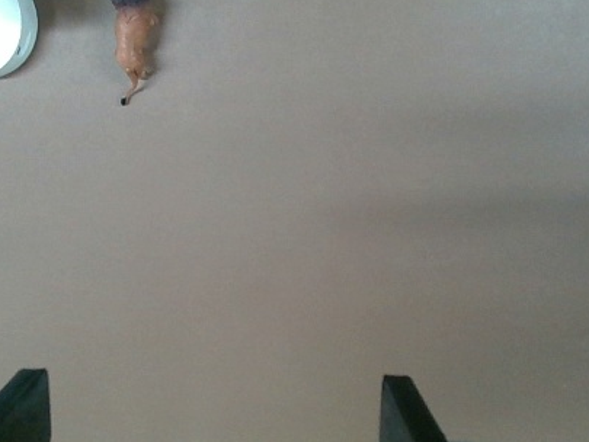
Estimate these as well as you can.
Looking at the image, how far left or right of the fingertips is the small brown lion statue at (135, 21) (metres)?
0.097 metres to the left
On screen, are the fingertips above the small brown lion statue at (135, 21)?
no
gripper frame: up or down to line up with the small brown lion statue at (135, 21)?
up
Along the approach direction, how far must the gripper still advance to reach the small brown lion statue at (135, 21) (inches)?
14.6 inches
